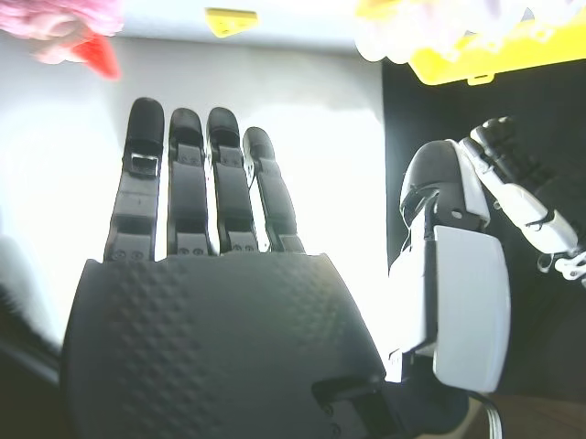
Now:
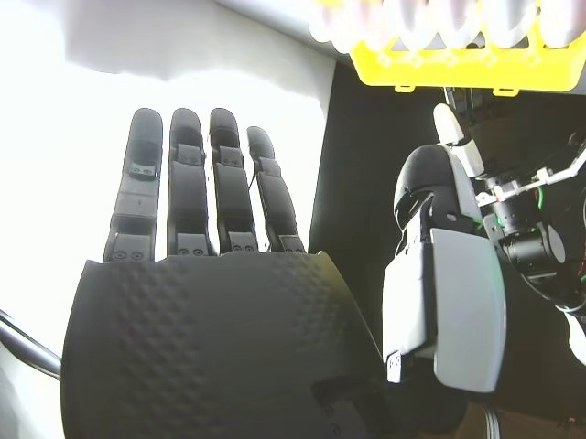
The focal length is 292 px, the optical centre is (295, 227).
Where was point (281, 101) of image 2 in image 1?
[333, 124]
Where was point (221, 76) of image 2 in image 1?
[267, 119]
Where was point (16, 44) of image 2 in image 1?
[73, 151]
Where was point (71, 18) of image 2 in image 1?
[116, 110]
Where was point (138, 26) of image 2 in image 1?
[177, 95]
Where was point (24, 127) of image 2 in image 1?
[96, 227]
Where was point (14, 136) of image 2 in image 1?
[89, 238]
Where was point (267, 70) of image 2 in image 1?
[312, 97]
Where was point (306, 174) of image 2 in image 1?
[374, 194]
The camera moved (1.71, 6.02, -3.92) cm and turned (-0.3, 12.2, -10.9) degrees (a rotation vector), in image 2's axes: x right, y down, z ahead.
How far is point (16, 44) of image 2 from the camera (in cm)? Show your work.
Same point in image 1: (73, 151)
Lens distortion: too large to triangulate
Estimated depth ≈ 28.6 cm
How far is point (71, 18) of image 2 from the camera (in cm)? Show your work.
Same point in image 1: (116, 110)
Lens distortion: too large to triangulate
Estimated depth ≈ 31.0 cm
